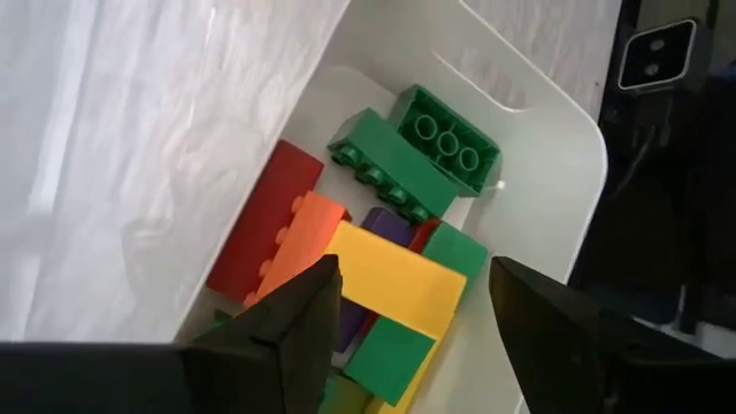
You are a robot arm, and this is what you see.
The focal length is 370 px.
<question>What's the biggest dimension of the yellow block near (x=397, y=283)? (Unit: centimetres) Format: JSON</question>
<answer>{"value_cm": 6.3}</answer>
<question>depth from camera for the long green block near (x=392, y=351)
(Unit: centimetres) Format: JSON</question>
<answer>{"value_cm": 17.6}</answer>
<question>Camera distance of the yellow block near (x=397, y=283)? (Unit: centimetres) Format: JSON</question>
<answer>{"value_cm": 16.4}</answer>
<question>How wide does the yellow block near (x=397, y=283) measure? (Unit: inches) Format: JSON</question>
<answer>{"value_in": 1.2}</answer>
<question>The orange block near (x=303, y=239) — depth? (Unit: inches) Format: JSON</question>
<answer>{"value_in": 6.7}</answer>
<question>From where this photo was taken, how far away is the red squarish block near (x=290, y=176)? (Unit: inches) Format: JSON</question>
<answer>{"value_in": 7.1}</answer>
